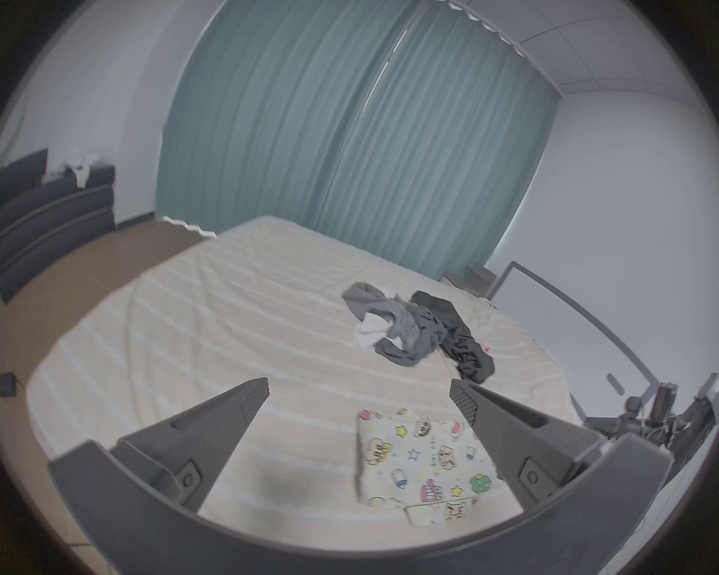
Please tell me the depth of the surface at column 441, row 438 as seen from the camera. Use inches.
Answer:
~12.2 inches
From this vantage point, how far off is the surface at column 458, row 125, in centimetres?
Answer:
~117.2 centimetres
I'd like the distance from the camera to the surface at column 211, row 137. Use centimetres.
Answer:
~107.4 centimetres
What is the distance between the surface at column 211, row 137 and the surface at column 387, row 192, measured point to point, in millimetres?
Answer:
~1529 millimetres
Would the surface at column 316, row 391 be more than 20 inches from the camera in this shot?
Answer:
No
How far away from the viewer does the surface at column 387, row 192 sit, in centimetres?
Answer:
~142.9 centimetres
